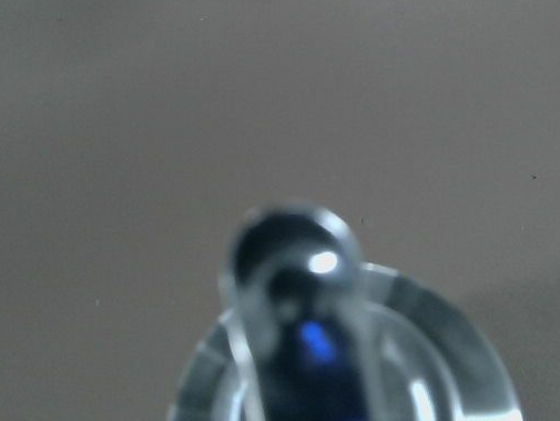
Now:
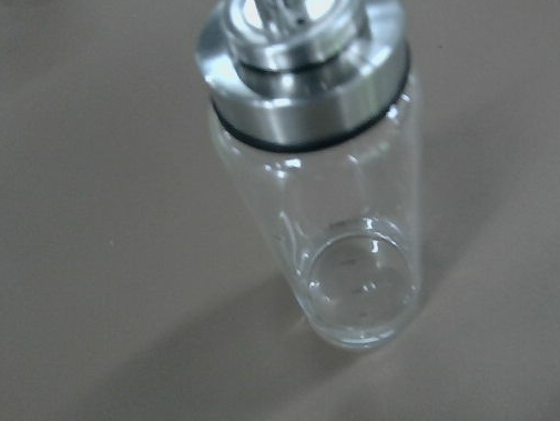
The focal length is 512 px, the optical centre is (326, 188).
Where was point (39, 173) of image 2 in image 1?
[48, 184]
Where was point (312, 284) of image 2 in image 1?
out of view
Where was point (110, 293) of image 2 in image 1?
[78, 366]
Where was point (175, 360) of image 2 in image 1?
out of view
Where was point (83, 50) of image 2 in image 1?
[137, 44]
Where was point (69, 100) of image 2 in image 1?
[104, 102]
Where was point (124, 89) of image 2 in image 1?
[165, 109]
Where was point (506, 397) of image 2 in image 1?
out of view
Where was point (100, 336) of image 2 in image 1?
[52, 416]
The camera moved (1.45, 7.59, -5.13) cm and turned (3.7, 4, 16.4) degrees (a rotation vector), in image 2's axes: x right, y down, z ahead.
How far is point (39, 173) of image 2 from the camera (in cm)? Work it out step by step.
In image 1: (48, 184)
Lens distortion: small
Without the rotation = (48, 184) rotated by (-3.7, -4, -16.4) degrees = (14, 305)
Shift in y = 305 − 173 = 132 px
Pixels from centre = 305 − 188 = 117 px
Depth = (focal length × move down − pixels from centre × move ahead) / shift = (512 × 7.59 − 117 × (-5.13)) / 132 = (3886.08 − (-600.21)) / 132 = 4486.29 / 132 = 34.0 cm
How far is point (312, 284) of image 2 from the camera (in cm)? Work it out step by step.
In image 1: out of view, so can't triangulate
Depth ≈ 18.1 cm
